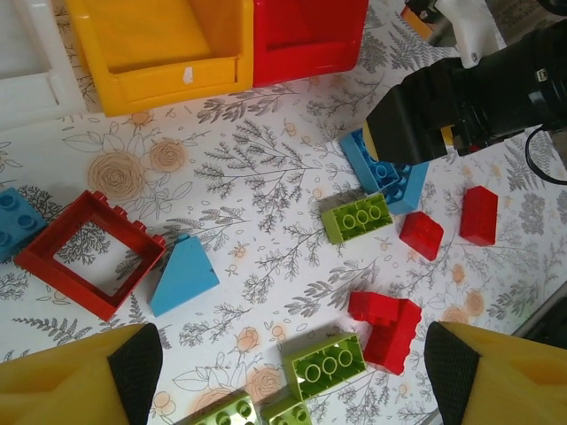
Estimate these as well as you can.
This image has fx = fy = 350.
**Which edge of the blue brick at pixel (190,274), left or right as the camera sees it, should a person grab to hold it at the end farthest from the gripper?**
left

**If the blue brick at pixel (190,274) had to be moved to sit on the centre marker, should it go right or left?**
right

